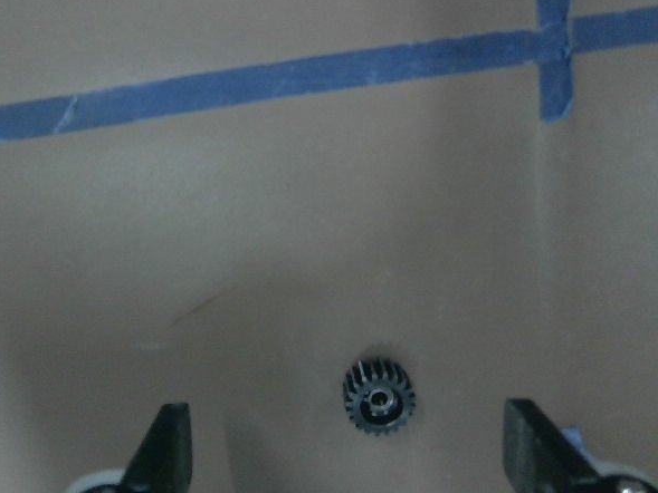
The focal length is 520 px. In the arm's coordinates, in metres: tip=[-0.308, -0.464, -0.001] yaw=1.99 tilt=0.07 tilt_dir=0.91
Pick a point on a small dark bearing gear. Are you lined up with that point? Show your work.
Small dark bearing gear: pixel (379, 393)
Where the gripper would land: (342, 408)
Gap right in the picture: about 0.012 m
Gap up in the picture: about 0.005 m
Picture right, in the arm's axes = (cos(yaw), sin(yaw)) = (cos(1.99), sin(1.99)) = (-0.407, 0.913)
Picture up, in the arm's axes = (-sin(yaw), cos(yaw)) = (-0.913, -0.407)
Move = gap right * picture right + gap up * picture up = 0.012 * (-0.407, 0.913) + 0.005 * (-0.913, -0.407) = (-0.009, 0.009) m
Target = tip + move = (-0.308, -0.464) + (-0.009, 0.009) = (-0.317, -0.455) m
Length of the move = sqrt((-0.009)^2 + 0.009^2) = 0.013 m
Lined up (within 0.02 m)? 0.013 < 0.02, so yes
